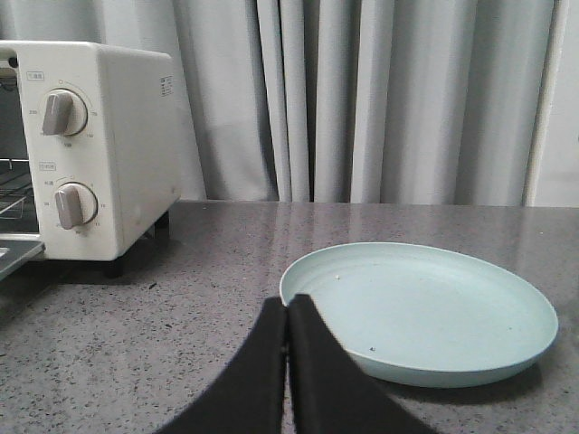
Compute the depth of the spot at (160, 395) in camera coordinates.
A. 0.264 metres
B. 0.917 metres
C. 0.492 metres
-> A
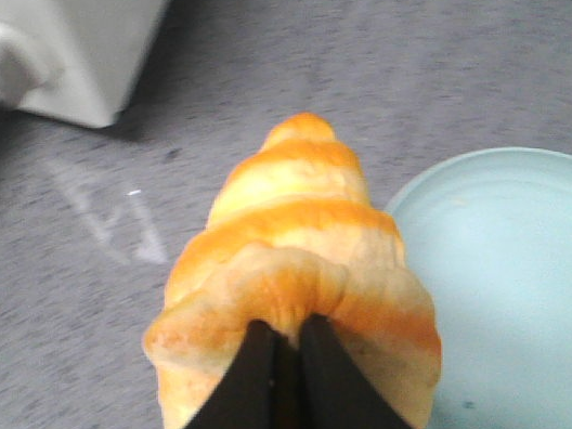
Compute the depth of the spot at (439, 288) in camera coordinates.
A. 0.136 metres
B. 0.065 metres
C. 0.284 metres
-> C
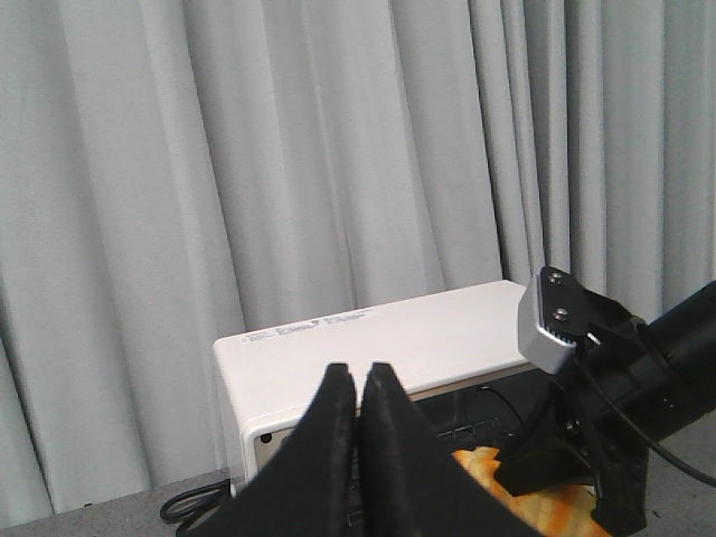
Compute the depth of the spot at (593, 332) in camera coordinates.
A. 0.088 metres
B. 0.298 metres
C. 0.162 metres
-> B
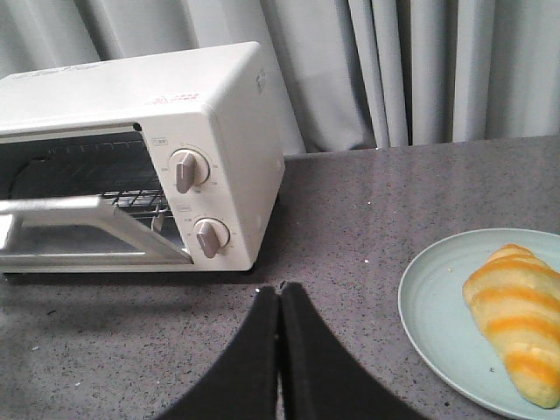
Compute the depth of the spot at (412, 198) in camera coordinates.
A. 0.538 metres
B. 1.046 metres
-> A
